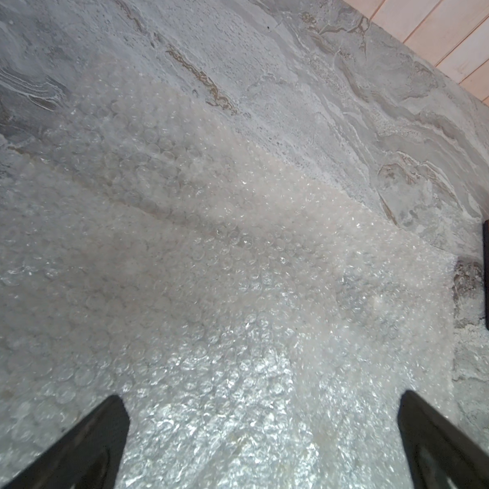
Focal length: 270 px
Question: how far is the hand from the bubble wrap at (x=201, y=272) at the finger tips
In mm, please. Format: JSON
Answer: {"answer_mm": 115}

